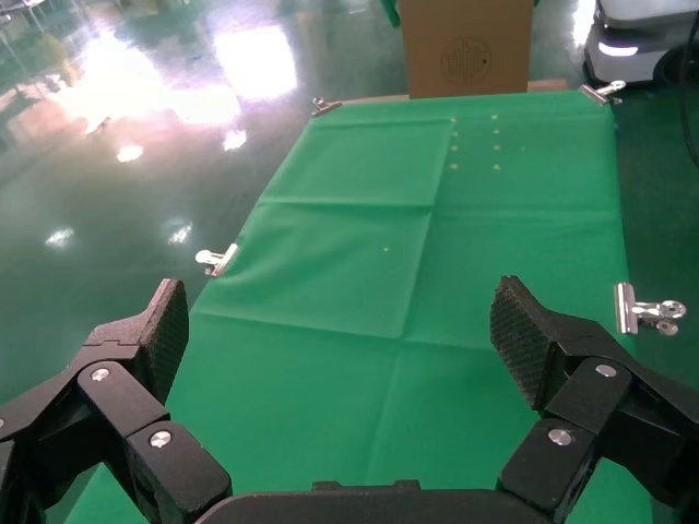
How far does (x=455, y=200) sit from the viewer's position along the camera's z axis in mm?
781

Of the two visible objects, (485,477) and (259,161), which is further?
(259,161)

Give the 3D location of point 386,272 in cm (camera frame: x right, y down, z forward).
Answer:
(5.1, 1.5, 69.6)

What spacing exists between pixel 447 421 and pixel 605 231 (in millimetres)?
365

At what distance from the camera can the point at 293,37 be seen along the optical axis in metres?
3.276

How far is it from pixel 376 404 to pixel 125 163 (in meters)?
2.370

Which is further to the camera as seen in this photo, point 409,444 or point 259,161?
point 259,161

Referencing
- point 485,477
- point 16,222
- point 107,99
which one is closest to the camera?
point 485,477

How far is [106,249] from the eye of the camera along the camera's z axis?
2.008 meters

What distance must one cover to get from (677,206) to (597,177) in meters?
1.013

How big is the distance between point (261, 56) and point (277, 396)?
304.2cm

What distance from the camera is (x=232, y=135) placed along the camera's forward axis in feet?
8.246

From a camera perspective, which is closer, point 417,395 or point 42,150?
point 417,395

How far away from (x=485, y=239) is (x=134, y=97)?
2.977 metres

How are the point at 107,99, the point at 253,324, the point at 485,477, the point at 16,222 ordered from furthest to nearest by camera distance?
the point at 107,99 > the point at 16,222 > the point at 253,324 > the point at 485,477

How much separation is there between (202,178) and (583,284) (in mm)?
1979

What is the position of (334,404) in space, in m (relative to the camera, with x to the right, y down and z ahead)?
(-0.018, 0.170, 0.566)

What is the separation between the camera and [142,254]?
1.953 metres

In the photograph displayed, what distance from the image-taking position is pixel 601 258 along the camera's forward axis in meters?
0.663

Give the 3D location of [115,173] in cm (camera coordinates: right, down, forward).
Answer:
(-123.9, -47.1, 241.4)

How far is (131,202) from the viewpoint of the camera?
2.216m

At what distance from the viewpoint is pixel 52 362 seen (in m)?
1.606

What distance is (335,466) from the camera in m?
0.516
